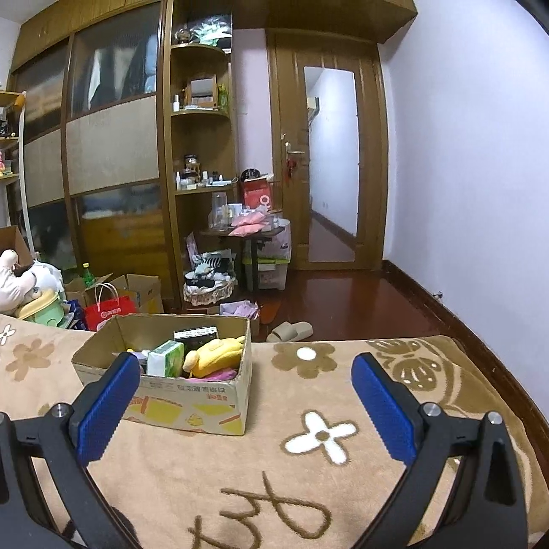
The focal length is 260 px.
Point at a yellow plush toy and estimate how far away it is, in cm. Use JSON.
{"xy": [217, 355], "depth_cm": 32.3}
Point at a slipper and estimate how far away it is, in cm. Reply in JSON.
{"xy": [288, 332], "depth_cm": 116.3}
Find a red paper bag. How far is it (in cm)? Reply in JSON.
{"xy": [98, 313], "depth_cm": 96.7}
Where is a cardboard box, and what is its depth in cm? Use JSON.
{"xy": [175, 403], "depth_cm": 29.0}
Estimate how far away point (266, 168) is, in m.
1.75
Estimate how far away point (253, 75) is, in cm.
148.1
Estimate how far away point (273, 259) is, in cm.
160.6
